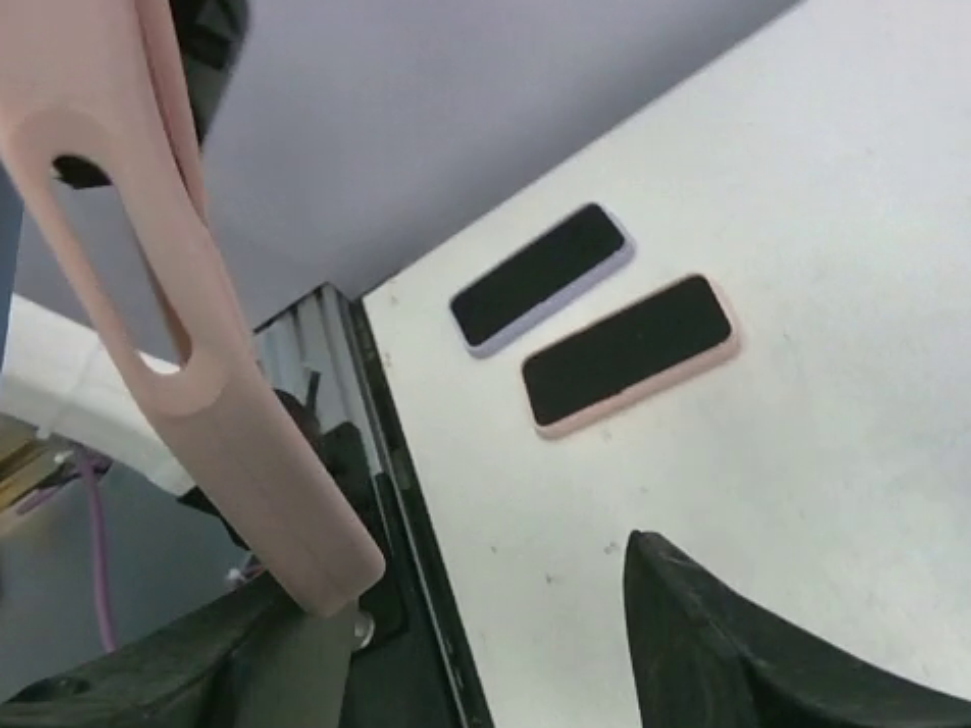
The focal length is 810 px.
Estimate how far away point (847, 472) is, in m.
0.445
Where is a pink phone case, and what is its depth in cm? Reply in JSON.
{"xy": [725, 351], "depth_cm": 51.9}
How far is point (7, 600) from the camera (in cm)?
76.9
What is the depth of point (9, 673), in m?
0.709
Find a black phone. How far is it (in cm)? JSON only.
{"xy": [674, 331], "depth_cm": 54.0}
